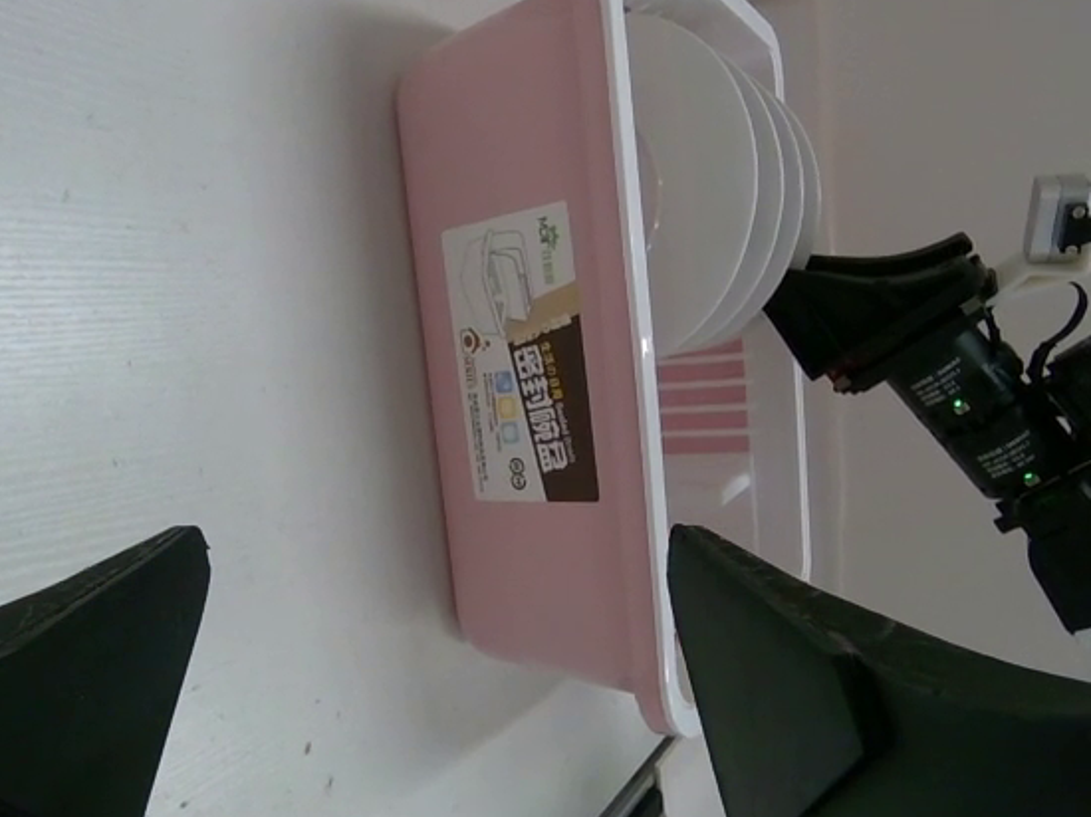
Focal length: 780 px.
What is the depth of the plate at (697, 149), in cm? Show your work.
Physical size ≈ 13.4 cm
Opposite edges: (686, 29), (711, 314)
Apparent size = sqrt((711 - 686)^2 + (314 - 29)^2) = 286 px
Distance = focal length * physical size / apparent size = 780 * 13.4 / 286 = 36.5 cm
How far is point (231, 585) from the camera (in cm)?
34.5
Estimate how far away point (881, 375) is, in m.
0.43
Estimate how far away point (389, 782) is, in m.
0.43
